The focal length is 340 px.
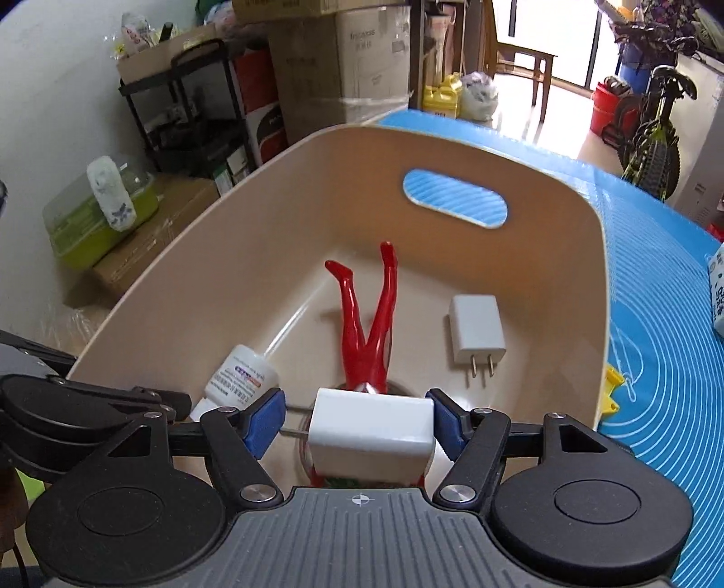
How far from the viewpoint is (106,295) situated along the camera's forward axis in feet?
2.500

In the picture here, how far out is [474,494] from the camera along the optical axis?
0.190 feet

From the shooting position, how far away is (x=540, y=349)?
0.664 feet

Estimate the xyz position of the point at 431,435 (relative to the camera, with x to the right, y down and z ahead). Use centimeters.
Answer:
(2.4, 3.9, 10.8)

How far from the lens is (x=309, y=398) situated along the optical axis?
0.232m

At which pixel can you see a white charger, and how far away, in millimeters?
(369, 429), 110 millimeters

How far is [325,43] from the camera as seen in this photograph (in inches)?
24.96

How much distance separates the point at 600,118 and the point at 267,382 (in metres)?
2.197

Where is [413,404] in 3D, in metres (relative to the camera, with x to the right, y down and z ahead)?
(0.019, 0.030, 0.116)

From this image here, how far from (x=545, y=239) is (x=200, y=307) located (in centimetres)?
23.0

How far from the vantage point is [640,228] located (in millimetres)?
324

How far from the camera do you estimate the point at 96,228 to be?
0.619 meters

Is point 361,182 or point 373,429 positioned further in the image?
point 361,182

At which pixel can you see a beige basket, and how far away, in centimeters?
(226, 225), 18.5 centimeters

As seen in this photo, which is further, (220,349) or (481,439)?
(220,349)

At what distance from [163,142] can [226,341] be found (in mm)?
995

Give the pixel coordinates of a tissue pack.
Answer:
(717, 289)

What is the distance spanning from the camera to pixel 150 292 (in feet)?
0.498

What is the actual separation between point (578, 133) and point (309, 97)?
1628 millimetres

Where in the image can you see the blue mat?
[655, 294]

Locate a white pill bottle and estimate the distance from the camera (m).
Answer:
(238, 377), 0.207 m

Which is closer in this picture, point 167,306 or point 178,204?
point 167,306
